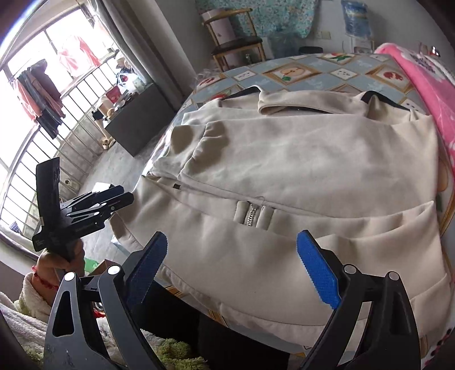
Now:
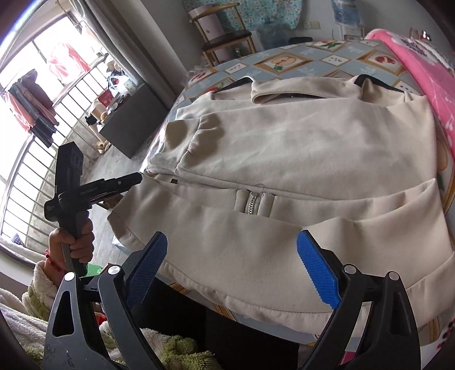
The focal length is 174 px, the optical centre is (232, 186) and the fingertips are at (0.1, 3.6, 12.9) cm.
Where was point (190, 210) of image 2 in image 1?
[191, 216]
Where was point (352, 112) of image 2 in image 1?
[357, 129]
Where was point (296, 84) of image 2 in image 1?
[303, 97]
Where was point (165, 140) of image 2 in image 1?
[170, 144]
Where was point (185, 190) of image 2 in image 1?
[187, 196]
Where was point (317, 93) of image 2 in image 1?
[324, 108]
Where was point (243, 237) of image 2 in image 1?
[240, 248]
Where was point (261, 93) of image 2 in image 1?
[268, 104]
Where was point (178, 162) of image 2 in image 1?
[181, 168]
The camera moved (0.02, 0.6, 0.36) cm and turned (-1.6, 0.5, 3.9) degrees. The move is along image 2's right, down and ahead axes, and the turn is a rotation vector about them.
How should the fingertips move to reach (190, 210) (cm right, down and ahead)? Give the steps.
In image 1: (191, 216)
Lens distortion: small
Without the rotation = (191, 216) rotated by (1.6, -0.5, -3.9) degrees = (192, 214)
Parallax in y = 214 - 210 = 4 px, too small to triangulate
Depth by eye ≈ 19.8 cm
Right of the camera = (x - centre x) × depth / focal length = (190 - 232) × 19.8 / 174 = -4.8 cm
Down from the camera = (y - centre y) × depth / focal length = (210 - 186) × 19.8 / 174 = 2.7 cm
From the fingertips = (right, down, depth) - fingertips = (-4.8, 2.7, 19.8) - (0.1, 3.6, 12.9) = (-4.9, -0.9, 6.9) cm
Between the fingers? no
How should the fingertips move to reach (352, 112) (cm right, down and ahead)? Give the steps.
In image 1: (357, 129)
Lens distortion: too large to triangulate
Depth by eye ≈ 17.1 cm
Right of the camera ≈ 15.7 cm
Down from the camera ≈ -9.6 cm
From the fingertips = (right, down, depth) - fingertips = (15.7, -9.6, 17.1) - (0.1, 3.6, 12.9) = (15.6, -13.2, 4.2) cm
Between the fingers? no
